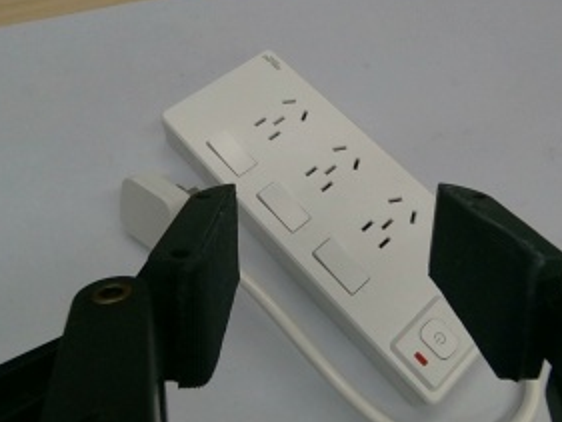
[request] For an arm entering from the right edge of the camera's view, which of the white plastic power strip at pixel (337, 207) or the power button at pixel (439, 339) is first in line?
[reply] The power button.
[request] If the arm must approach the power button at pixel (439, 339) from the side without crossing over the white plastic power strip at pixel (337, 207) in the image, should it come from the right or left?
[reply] Right.
